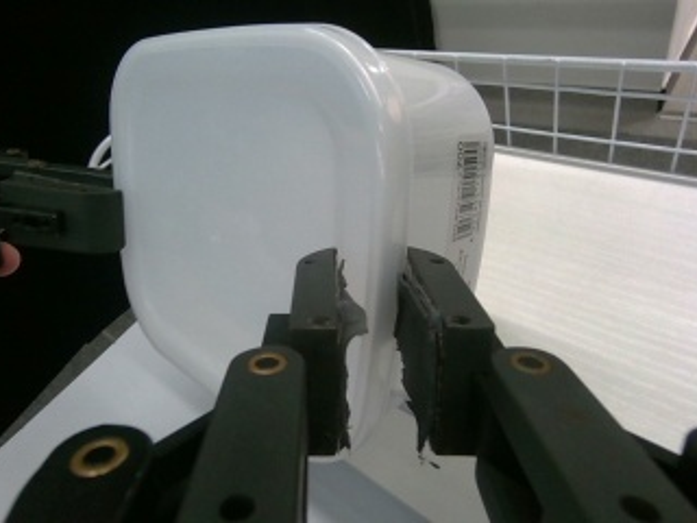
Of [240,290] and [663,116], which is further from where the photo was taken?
[663,116]

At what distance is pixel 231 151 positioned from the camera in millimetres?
152

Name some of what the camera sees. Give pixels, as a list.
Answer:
- barcode label [471,188]

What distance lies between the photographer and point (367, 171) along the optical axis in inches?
4.12

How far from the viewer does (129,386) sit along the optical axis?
48.2 cm

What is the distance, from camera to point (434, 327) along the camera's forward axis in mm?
78

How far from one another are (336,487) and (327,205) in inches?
11.92

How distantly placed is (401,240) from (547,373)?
50mm

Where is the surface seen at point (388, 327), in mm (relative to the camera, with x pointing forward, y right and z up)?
(118, 10, -17)

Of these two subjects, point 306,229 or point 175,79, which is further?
point 175,79

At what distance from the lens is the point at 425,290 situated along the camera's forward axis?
0.294ft

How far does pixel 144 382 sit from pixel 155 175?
1.200 ft

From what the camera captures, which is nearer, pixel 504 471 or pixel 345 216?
pixel 504 471

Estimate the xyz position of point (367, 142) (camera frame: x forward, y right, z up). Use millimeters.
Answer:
(103, 4, 26)

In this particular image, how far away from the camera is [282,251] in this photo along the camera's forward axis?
14.9 centimetres

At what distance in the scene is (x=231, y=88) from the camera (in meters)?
0.140

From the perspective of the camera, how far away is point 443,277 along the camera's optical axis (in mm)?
94
